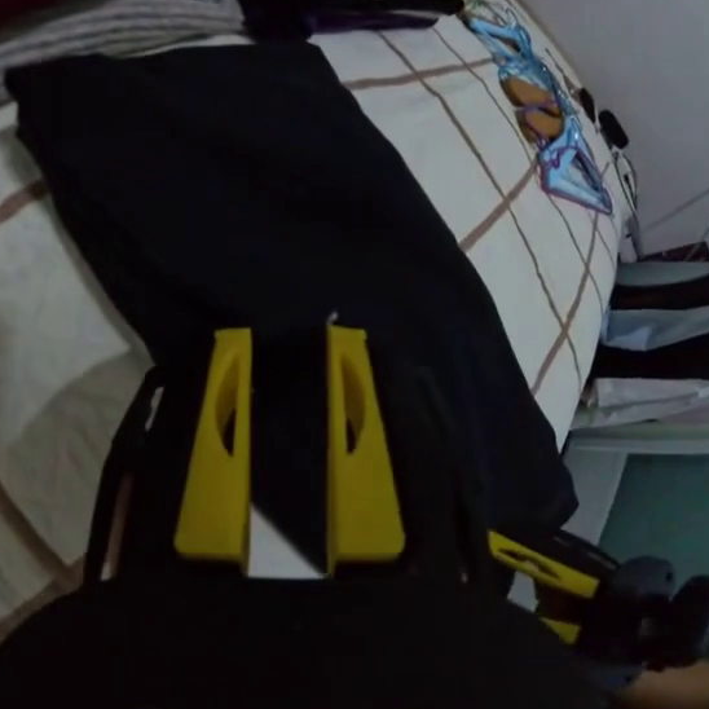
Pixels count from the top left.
I'd like the distance from the camera to the surface at (12,196).
A) 15.9 cm
B) 49.2 cm
C) 28.0 cm
D) 86.7 cm
-> A
Distance of the surface at (545,158) from the lens?
A) 226.3 cm
B) 438.6 cm
C) 116.8 cm
D) 60.2 cm
-> D
Which one is more in the foreground, the surface at (514,203) or the surface at (117,400)?
A) the surface at (117,400)
B) the surface at (514,203)
-> A
Which has the lower depth value, the surface at (76,512) or the surface at (536,69)?
A) the surface at (536,69)
B) the surface at (76,512)
-> B
depth from camera for the surface at (515,326)
A) 46.1 cm
B) 86.7 cm
C) 162.9 cm
-> A
Please determine how far apart the surface at (12,196) and the surface at (536,69) are.
A) 110.7 cm
B) 174.5 cm
-> A
